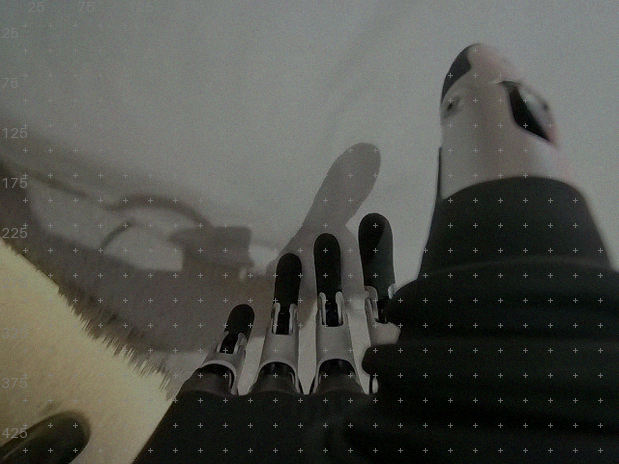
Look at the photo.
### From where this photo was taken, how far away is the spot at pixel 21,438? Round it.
about 0.29 m

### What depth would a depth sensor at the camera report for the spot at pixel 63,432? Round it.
about 0.30 m

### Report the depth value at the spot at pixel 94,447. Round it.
about 0.31 m

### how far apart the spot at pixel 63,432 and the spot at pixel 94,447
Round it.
about 0.03 m

